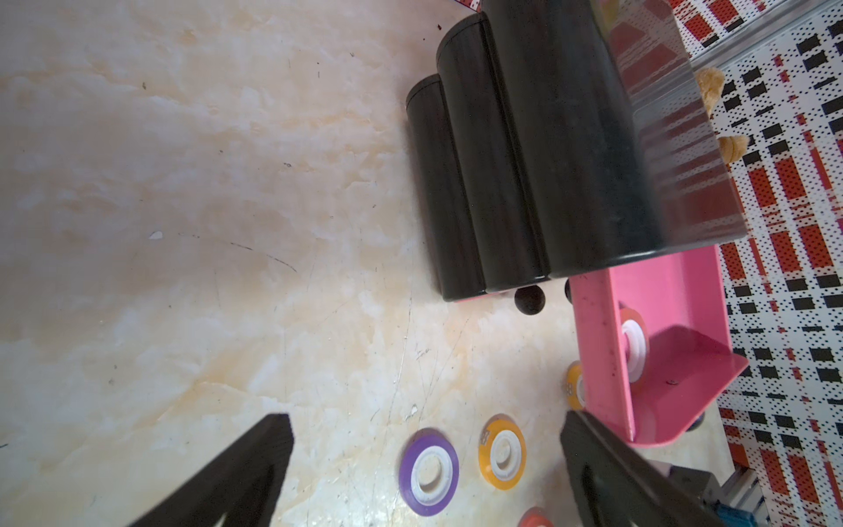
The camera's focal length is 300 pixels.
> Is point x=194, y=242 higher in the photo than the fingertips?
Yes.
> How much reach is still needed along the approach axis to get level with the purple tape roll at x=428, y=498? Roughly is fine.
3 inches.
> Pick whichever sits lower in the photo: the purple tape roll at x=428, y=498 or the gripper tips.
The purple tape roll at x=428, y=498.
